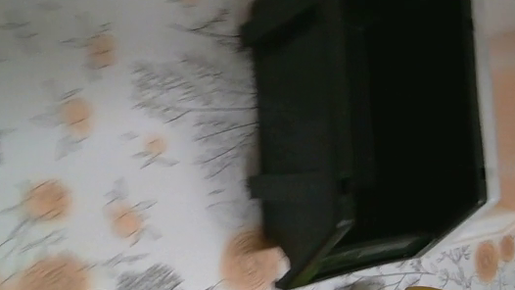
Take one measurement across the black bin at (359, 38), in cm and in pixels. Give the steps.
Physical size ≈ 12.7 cm
Edge pixels: (258, 113), (476, 95)
Apparent size = sqrt((476 - 258)^2 + (113 - 95)^2) = 219 px
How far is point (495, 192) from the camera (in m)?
0.225
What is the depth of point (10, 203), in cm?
16.8
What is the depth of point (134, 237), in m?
0.195
